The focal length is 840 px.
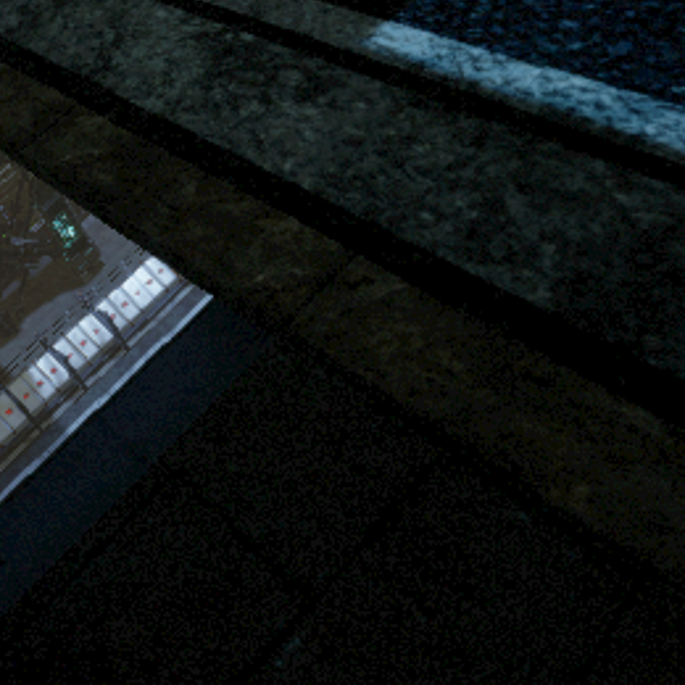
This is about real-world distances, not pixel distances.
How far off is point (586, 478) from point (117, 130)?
1728 millimetres

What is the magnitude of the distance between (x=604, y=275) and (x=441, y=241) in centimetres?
38

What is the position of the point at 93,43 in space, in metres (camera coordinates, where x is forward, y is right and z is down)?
(3.02, -0.96, -1.16)

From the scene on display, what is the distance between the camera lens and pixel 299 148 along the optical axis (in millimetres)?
2517

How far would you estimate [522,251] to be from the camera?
2.19 metres

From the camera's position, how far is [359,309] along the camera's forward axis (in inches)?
83.2

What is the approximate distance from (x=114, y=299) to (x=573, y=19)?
51.7ft

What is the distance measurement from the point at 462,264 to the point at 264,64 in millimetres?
1055

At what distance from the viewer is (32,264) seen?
17424 millimetres

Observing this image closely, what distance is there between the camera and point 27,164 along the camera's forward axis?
2731 millimetres

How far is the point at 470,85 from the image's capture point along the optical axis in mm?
2524

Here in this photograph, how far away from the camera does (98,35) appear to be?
3029 millimetres

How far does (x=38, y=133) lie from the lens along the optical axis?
2.71 metres

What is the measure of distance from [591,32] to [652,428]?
50.5 inches

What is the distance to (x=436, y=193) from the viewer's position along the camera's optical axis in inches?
91.5

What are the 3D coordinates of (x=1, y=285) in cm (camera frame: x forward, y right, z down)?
(1877, -807, -135)

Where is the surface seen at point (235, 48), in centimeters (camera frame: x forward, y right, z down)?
(282, -37, -103)
